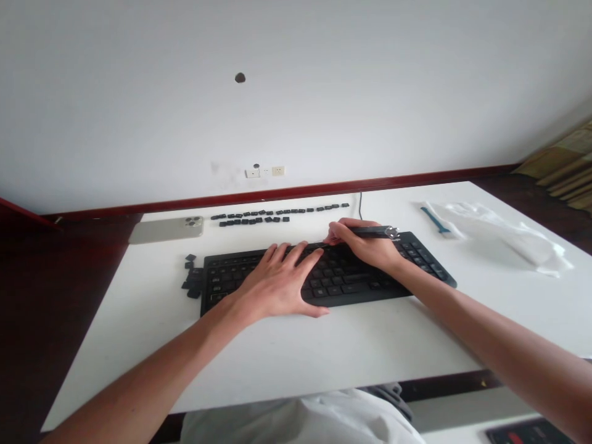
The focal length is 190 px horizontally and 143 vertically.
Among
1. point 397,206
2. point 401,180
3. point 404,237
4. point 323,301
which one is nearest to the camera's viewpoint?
point 323,301

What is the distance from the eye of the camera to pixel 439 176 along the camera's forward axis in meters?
1.83

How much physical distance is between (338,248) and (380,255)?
0.09 meters

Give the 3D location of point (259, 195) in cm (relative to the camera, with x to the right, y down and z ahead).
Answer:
(-24.8, -23.9, 125.2)

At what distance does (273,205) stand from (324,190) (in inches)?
36.89

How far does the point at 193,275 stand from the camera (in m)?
0.33

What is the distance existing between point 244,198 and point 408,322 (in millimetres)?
1159

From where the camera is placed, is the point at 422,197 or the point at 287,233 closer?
the point at 287,233

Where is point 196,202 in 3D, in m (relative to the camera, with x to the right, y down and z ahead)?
(-0.730, -0.192, 1.320)

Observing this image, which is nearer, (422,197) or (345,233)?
(345,233)

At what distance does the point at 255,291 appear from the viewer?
26.6cm

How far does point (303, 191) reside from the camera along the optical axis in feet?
4.21

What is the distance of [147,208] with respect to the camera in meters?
1.35

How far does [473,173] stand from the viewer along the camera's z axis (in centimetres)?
188.2

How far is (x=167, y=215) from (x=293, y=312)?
404 millimetres

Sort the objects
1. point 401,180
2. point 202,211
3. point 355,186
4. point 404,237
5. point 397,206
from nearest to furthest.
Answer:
point 404,237 → point 202,211 → point 397,206 → point 355,186 → point 401,180

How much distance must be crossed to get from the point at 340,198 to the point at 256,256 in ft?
0.97

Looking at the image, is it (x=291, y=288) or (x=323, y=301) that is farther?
(x=323, y=301)

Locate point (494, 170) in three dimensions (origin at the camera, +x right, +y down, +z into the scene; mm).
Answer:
(1717, -596, 1898)

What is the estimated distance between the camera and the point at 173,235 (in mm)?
406

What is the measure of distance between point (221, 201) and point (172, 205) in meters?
0.44

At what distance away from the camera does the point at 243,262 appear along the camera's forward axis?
0.36m

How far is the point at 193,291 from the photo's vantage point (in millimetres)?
315
